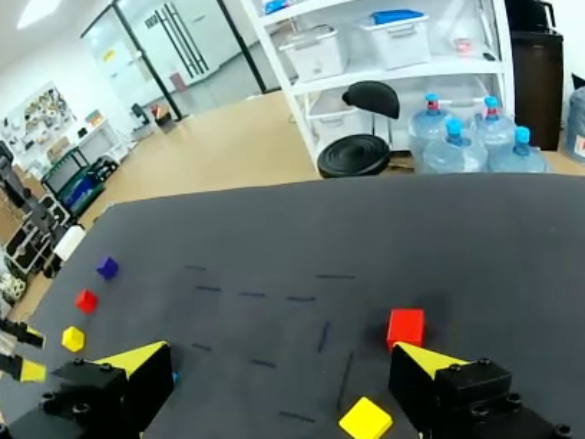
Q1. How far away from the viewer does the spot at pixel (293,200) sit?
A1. About 47.2 centimetres.

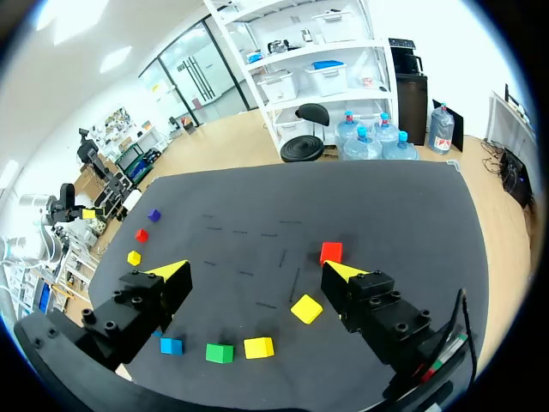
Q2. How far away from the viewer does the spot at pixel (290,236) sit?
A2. About 32.1 centimetres.

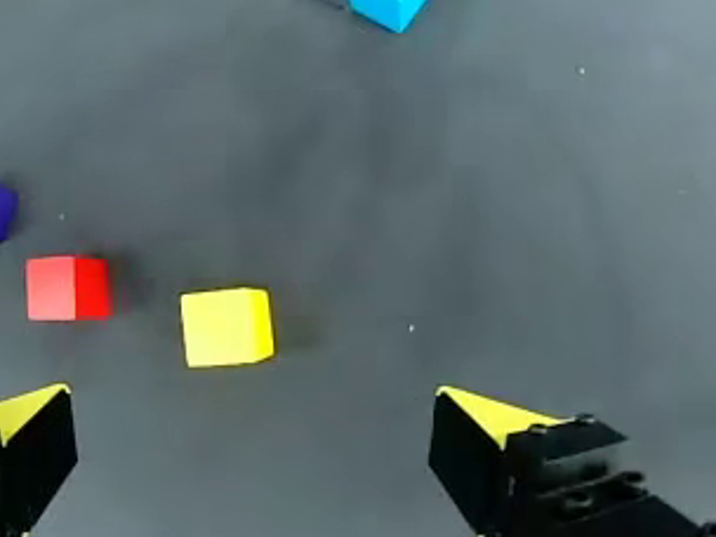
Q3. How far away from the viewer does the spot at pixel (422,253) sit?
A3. About 21.8 centimetres.

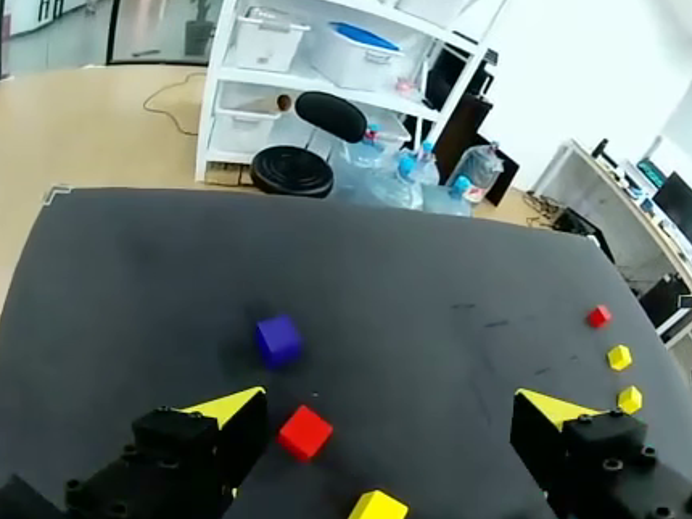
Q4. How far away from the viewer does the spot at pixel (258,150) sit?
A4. About 148.2 centimetres.

